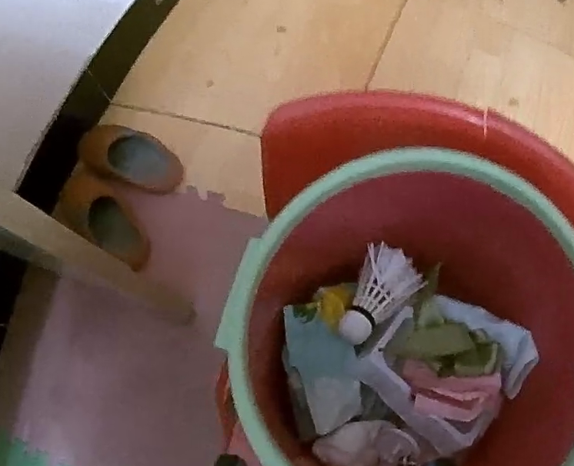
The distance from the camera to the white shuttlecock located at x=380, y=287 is 374 mm.
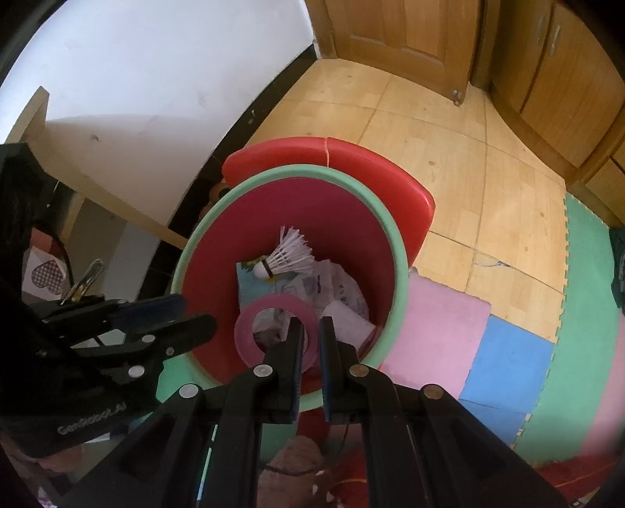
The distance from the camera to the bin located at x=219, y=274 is 313 mm.
